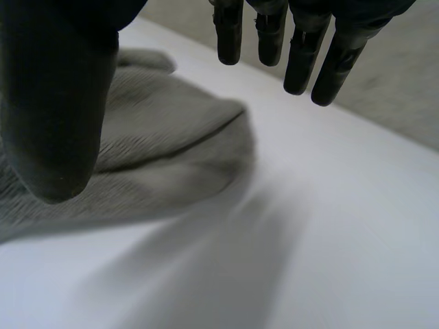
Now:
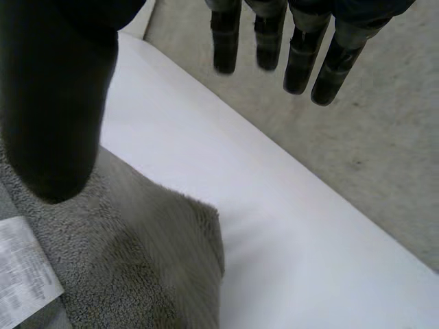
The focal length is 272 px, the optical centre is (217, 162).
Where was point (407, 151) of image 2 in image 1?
[420, 57]
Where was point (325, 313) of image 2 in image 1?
[385, 216]
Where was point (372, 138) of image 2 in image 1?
[382, 53]
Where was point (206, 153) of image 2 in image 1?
hidden
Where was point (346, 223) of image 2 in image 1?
[373, 140]
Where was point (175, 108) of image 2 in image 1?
[185, 71]
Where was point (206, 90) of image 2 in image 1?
[201, 45]
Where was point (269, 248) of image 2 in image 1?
[321, 176]
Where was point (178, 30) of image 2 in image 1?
out of view
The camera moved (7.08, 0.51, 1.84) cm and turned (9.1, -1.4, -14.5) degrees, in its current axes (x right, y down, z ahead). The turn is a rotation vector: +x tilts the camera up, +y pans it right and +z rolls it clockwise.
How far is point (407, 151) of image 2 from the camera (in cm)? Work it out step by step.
Match in image 1: (420, 57)
Lens distortion: small
Without the rotation = (420, 57) rotated by (-9.1, 1.4, 14.5) degrees = (438, 155)
Shift in x = 438 - 407 = 31 px
Pixels from centre = 438 - 217 = 221 px
Depth = (focal length · move right - pixels from centre · move ahead) / shift = (272 · 7.08 - 221 · 1.84) / 31 = (1925.76 - 406.64) / 31 = 1519.12 / 31 = 49.0 cm
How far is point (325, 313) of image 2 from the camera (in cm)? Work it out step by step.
Match in image 1: (385, 216)
Lens distortion: small
Without the rotation = (385, 216) rotated by (-9.1, 1.4, 14.5) degrees = (379, 309)
Shift in x = 379 - 325 = 54 px
Pixels from centre = 379 - 217 = 162 px
Depth = (focal length · move right - pixels from centre · move ahead) / shift = (272 · 7.08 - 162 · 1.84) / 54 = (1925.76 - 298.08) / 54 = 1627.68 / 54 = 30.1 cm
